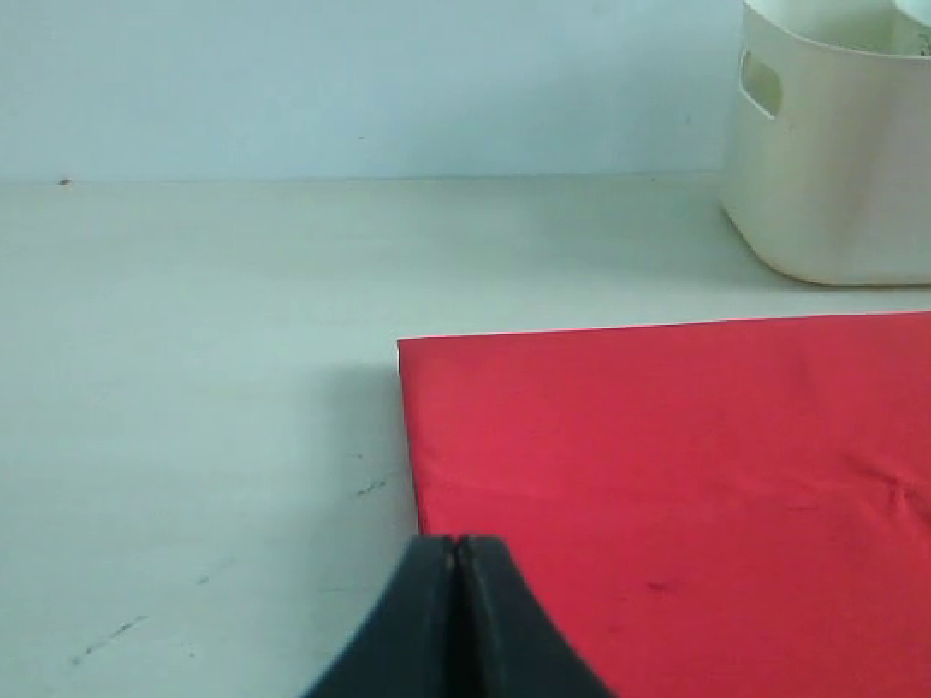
The red cloth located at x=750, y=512 sits 25.5 cm from the gripper's fingertips.
